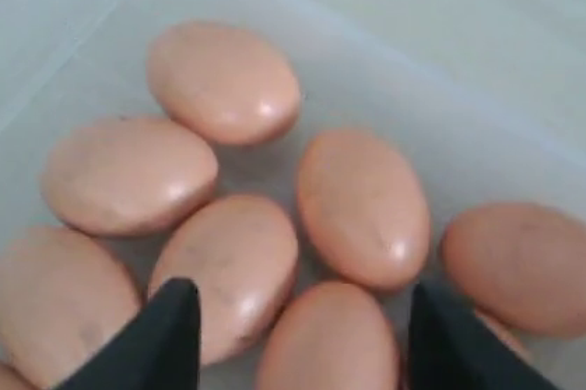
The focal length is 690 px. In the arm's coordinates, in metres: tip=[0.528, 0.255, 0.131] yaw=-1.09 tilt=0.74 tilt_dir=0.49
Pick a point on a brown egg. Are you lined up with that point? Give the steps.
Brown egg: at (329, 366)
Going straight down, the gripper lands at: (310, 366)
Gap right in the picture ≈ 0.005 m
Gap up in the picture ≈ -0.001 m
Picture right, in the arm's axes = (cos(yaw), sin(yaw)) = (cos(-1.09), sin(-1.09)) = (0.462, -0.887)
Picture up, in the arm's axes = (-sin(yaw), cos(yaw)) = (0.887, 0.462)
Move = gap right · picture right + gap up · picture up = 0.005 · (0.462, -0.887) + (-0.001) · (0.887, 0.462) = (0.001, -0.005) m
Target = tip + move = (0.528, 0.255) + (0.001, -0.005) = (0.529, 0.250) m
Distance to move = √(0.001² + (-0.005)²) = 0.005 m
Lined up (within 0.02 m)? 0.005 < 0.02, so yes
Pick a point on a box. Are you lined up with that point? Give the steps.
Box: at (28, 49)
Going straight down, the gripper lands at: (310, 366)
Gap right in the picture ≈ -0.115 m
Gap up in the picture ≈ 0.123 m
Picture right, in the arm's axes = (cos(yaw), sin(yaw)) = (cos(-1.09), sin(-1.09)) = (0.462, -0.887)
Picture up, in the arm's axes = (-sin(yaw), cos(yaw)) = (0.887, 0.462)
Move = gap right · picture right + gap up · picture up = -0.115 · (0.462, -0.887) + 0.123 · (0.887, 0.462) = (0.056, 0.159) m
Target = tip + move = (0.528, 0.255) + (0.056, 0.159) = (0.584, 0.414) m
Distance to move = √(0.056² + 0.159²) = 0.169 m
Lined up (within 0.02 m)? 0.169 ≥ 0.02, so no
